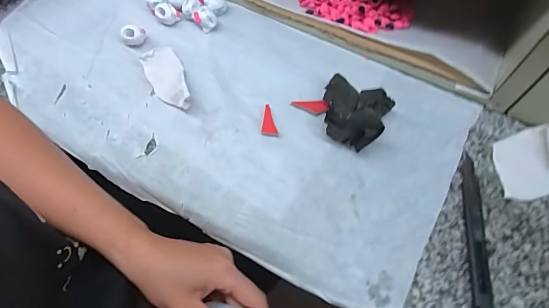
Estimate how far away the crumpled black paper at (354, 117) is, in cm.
35.8
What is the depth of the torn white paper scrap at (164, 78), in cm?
38.1
